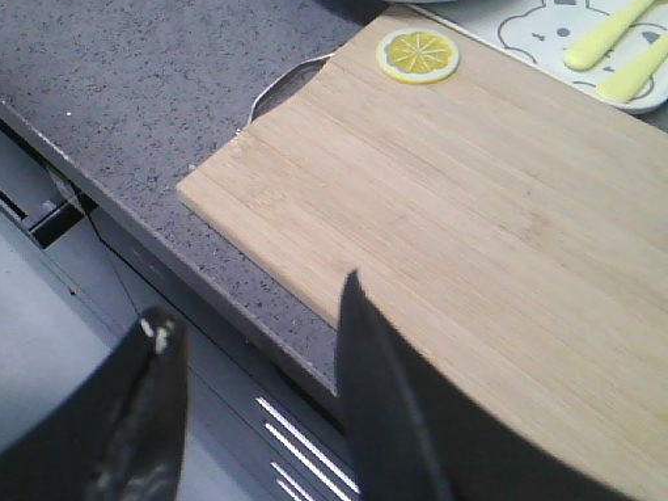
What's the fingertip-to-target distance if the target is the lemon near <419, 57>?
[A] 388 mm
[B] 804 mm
A
